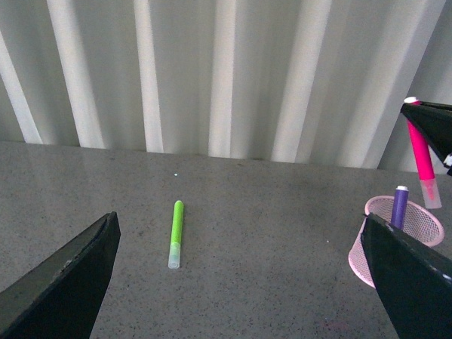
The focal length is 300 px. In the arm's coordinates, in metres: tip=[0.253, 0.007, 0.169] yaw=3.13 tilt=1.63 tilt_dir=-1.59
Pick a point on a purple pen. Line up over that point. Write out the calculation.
Purple pen: at (401, 199)
Going straight down, the gripper lands: below the picture
Offset right in the picture ≈ 0.246 m
Offset up in the picture ≈ 0.244 m
Picture right, in the arm's axes = (cos(yaw), sin(yaw)) = (cos(3.13), sin(3.13)) = (-1.000, 0.012)
Picture up, in the arm's axes = (-sin(yaw), cos(yaw)) = (-0.012, -1.000)
Move = offset right × picture right + offset up × picture up = 0.246 × (-1.000, 0.012) + 0.244 × (-0.012, -1.000) = (-0.249, -0.241) m
New position = tip + move = (0.253, 0.007) + (-0.249, -0.241) = (0.004, -0.234) m
Distance to move = √((-0.249)² + (-0.241)²) = 0.347 m
Lined up before the move (within 0.02 m)? 0.347 ≥ 0.02, so no
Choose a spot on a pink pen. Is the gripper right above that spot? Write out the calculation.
Pink pen: at (419, 143)
Going straight down, the gripper lands: below the picture
Offset right in the picture ≈ 0.201 m
Offset up in the picture ≈ 0.189 m
Picture right, in the arm's axes = (cos(yaw), sin(yaw)) = (cos(3.13), sin(3.13)) = (-1.000, 0.012)
Picture up, in the arm's axes = (-sin(yaw), cos(yaw)) = (-0.012, -1.000)
Move = offset right × picture right + offset up × picture up = 0.201 × (-1.000, 0.012) + 0.189 × (-0.012, -1.000) = (-0.203, -0.187) m
New position = tip + move = (0.253, 0.007) + (-0.203, -0.187) = (0.050, -0.180) m
Distance to move = √((-0.203)² + (-0.187)²) = 0.276 m
Lined up (within 0.02 m)? 0.276 ≥ 0.02, so no
